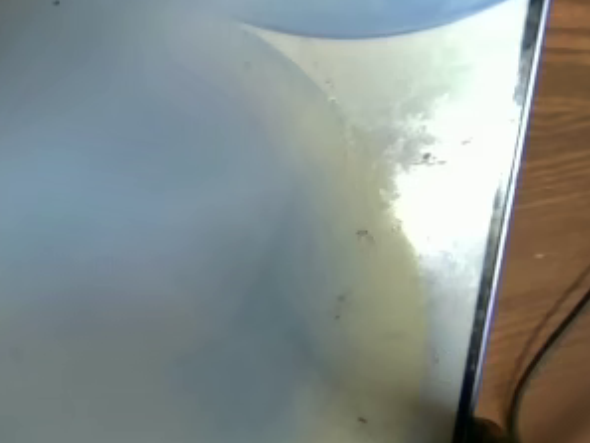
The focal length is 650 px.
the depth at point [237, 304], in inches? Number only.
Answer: 3.3
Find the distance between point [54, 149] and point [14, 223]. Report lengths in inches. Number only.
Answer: 0.4
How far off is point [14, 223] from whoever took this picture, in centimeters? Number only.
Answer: 7.5
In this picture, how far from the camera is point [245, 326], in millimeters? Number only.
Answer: 85
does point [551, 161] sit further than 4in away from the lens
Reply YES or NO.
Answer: YES
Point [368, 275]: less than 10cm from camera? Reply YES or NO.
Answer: YES
